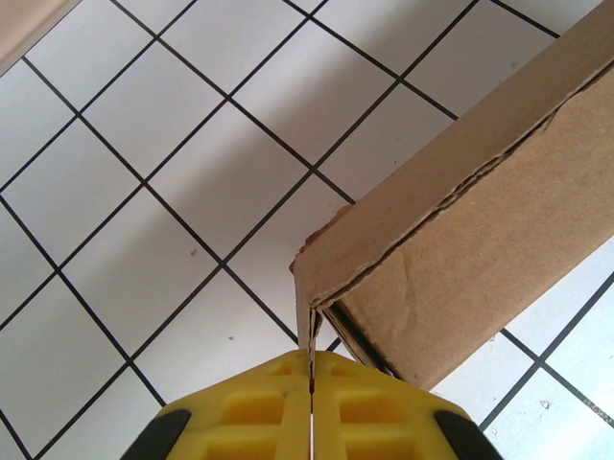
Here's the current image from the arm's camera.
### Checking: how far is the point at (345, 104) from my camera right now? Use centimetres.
30.0

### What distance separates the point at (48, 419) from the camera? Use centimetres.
28.0

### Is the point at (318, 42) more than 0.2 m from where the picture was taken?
Yes.

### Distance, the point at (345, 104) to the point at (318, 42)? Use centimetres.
6.5

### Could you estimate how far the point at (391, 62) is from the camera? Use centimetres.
30.2

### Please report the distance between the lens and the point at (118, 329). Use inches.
11.3

